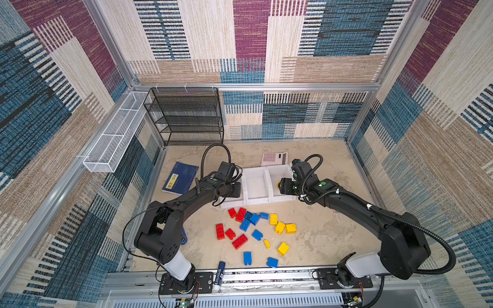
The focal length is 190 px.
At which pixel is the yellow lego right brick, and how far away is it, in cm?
(291, 228), 85.6 cm
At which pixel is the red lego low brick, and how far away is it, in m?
(242, 239), 0.835 m
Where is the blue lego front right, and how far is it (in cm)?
(271, 262), 79.4 cm
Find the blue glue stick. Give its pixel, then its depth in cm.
(222, 265), 78.3 cm
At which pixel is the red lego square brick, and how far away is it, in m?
(232, 213), 0.914 m
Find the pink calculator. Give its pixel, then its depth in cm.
(268, 158), 112.0 cm
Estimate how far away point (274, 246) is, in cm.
82.9
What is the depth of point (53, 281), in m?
0.563
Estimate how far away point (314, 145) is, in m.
1.208
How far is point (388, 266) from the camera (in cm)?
46.8
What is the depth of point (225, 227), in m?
0.883
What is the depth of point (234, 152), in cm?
117.7
